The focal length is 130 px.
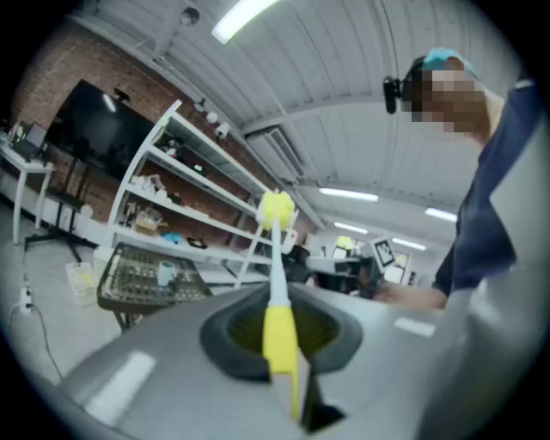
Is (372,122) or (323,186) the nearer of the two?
(372,122)

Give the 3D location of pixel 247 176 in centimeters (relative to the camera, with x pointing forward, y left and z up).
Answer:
(183.7, 42.8, 64.7)

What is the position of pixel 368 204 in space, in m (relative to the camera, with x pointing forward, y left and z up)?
(2.981, -2.440, 0.424)

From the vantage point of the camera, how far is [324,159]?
2.252m

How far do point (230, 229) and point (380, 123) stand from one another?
8.052ft

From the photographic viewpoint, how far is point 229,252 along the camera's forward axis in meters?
2.107

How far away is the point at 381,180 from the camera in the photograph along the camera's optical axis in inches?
78.08

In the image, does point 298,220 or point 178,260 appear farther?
point 298,220

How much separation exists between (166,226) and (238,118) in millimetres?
2257

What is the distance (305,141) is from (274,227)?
2.378 meters

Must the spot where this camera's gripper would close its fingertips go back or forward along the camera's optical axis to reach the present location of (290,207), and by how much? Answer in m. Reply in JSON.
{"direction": "forward", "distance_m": 0.062}

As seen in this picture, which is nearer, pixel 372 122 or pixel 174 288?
pixel 174 288

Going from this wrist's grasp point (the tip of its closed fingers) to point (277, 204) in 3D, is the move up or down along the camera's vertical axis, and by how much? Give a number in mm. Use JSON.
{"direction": "up", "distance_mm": 73}

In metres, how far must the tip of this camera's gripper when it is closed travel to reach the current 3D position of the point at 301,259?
1.383

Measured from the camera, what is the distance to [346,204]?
3555mm

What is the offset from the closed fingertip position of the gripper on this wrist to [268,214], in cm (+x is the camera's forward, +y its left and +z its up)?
(5.3, 1.7, 6.1)

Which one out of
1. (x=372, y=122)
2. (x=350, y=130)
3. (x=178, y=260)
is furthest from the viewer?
(x=350, y=130)

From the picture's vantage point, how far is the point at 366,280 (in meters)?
0.200

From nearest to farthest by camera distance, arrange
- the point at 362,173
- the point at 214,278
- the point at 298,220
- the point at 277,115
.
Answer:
the point at 277,115 < the point at 214,278 < the point at 362,173 < the point at 298,220

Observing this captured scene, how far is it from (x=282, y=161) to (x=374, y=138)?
161.3 cm

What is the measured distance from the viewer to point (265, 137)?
1908mm

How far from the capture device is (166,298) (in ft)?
1.534

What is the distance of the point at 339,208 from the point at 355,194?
184.4cm

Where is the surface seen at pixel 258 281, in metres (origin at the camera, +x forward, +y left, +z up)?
(2.585, 0.376, -1.310)

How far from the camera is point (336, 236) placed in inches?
228.02

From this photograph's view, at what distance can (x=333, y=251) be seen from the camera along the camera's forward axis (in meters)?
5.625

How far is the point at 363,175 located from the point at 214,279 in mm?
3199
